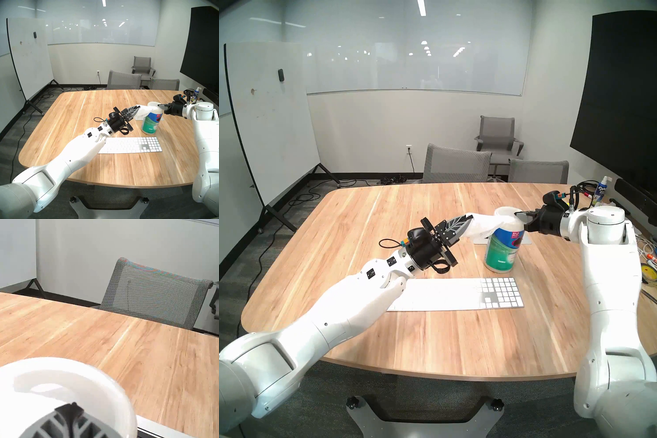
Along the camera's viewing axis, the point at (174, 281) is 0.92 m out.
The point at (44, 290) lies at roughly 3.07 m from the camera.
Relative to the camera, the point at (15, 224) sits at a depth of 2.24 m.
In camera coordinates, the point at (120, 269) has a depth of 1.06 m.
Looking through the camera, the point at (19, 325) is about 0.66 m away.
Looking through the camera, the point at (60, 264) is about 2.83 m away.
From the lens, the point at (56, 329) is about 0.67 m away.
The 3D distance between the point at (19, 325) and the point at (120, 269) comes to 0.59 m.
